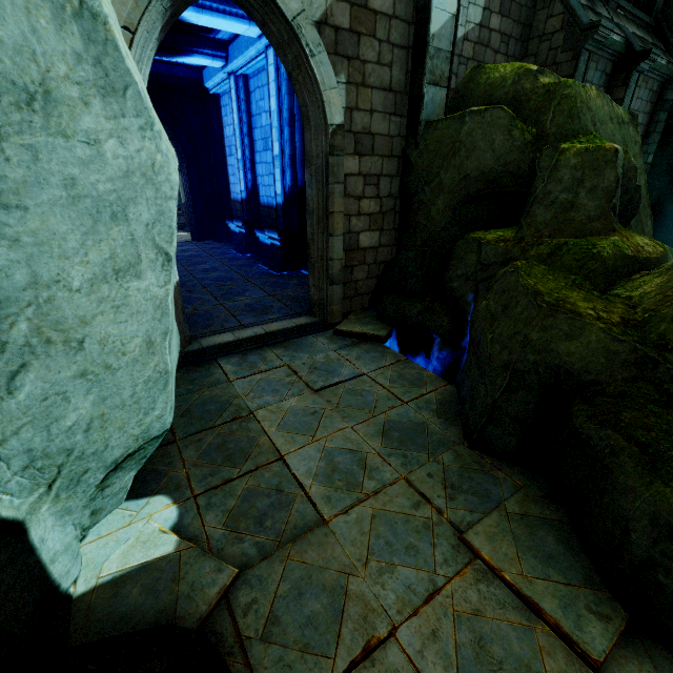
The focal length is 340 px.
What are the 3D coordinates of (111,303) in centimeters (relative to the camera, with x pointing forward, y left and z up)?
(225, 150, 22)

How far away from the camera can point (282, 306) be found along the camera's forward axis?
24.9 ft

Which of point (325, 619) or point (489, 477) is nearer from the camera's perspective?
point (325, 619)

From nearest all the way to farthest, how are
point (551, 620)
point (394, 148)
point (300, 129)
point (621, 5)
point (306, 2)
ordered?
point (551, 620)
point (306, 2)
point (394, 148)
point (300, 129)
point (621, 5)

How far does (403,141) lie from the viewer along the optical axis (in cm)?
640

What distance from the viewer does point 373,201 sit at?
6.52 m

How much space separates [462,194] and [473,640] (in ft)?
18.9

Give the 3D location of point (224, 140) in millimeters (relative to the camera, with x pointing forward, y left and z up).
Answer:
(13625, 4535, 7941)

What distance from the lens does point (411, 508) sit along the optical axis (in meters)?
3.16

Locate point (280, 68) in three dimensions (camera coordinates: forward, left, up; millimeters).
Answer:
(8422, 1408, 6698)

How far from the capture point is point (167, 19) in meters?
4.11

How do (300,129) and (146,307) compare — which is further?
(300,129)

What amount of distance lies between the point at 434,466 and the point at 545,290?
222cm

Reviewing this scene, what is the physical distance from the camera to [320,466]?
359 cm

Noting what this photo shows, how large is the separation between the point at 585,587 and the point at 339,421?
8.69 feet

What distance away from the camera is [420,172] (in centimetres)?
612

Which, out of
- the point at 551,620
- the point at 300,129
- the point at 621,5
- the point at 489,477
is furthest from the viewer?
the point at 621,5

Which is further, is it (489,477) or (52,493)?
(489,477)

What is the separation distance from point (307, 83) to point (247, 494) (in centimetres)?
574

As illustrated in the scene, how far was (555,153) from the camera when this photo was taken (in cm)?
432

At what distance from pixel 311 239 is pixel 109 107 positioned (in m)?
4.37

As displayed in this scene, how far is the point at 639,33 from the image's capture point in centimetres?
1034

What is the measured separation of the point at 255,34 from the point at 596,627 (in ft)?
38.3
